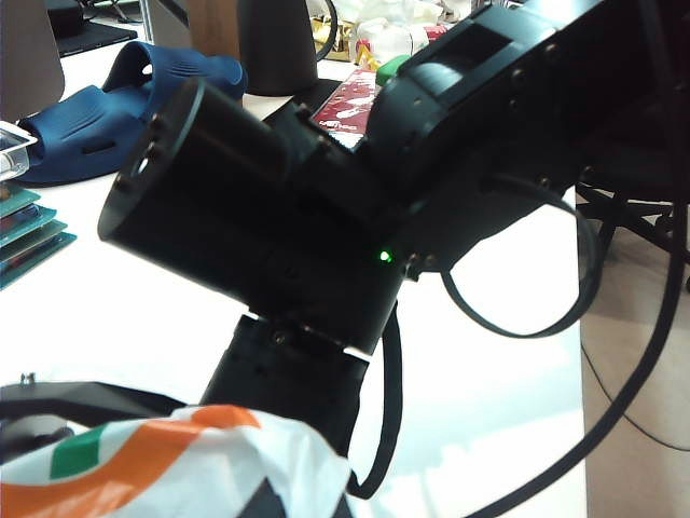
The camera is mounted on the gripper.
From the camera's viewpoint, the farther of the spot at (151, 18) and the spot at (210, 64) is the spot at (151, 18).
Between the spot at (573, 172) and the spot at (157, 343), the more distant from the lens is the spot at (157, 343).
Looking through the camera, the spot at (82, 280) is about 429 mm away.
